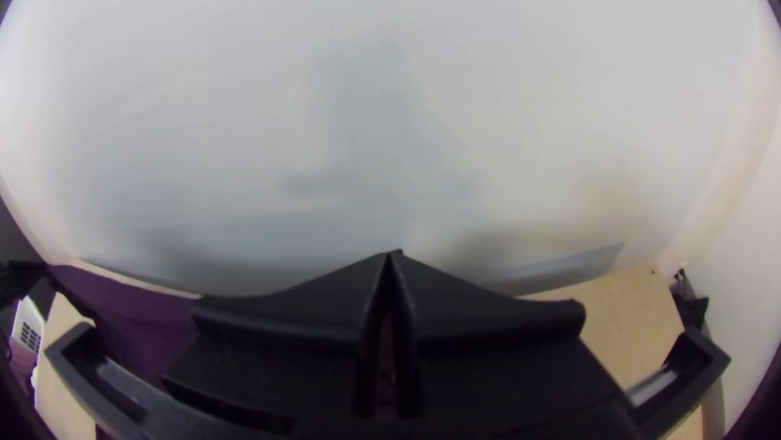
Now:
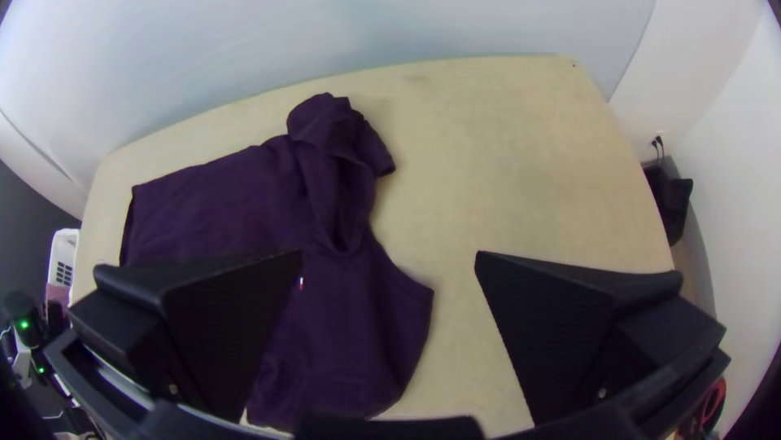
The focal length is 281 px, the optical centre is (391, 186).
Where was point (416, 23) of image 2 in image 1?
[494, 243]
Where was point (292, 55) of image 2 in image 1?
[308, 265]
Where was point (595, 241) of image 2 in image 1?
out of view
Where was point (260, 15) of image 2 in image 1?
[262, 207]
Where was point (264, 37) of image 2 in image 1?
[268, 237]
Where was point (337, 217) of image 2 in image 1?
out of view
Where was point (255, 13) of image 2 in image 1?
[253, 202]
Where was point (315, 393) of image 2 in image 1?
out of view
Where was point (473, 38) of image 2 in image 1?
[552, 252]
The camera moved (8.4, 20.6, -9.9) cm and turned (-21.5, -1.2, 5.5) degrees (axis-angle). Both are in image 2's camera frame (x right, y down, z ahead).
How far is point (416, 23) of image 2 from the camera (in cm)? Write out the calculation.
Match in image 1: (494, 243)
Lens distortion: too large to triangulate
Estimated depth ≈ 40.2 cm
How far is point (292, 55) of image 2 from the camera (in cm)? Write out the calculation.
Match in image 1: (308, 265)
Lens distortion: too large to triangulate
Estimated depth ≈ 42.4 cm
